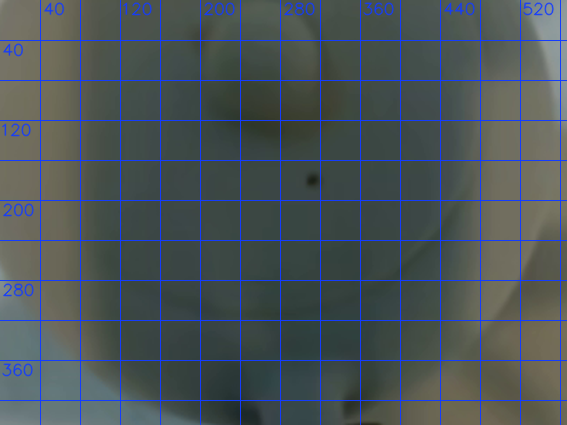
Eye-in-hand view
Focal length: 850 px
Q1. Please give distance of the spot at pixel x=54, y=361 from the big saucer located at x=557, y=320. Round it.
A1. 15 centimetres

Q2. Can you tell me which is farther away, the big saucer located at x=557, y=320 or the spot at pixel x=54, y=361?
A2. the big saucer located at x=557, y=320

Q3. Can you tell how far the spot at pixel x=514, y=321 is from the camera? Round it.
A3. 25 centimetres

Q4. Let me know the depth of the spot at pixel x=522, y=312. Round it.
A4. 25 centimetres

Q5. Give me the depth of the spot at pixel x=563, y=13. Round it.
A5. 26 centimetres

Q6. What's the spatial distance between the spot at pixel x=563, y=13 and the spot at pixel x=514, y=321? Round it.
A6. 9 centimetres

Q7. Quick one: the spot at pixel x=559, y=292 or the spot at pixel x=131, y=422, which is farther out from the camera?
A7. the spot at pixel x=559, y=292

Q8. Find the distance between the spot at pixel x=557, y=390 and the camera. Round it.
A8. 26 centimetres

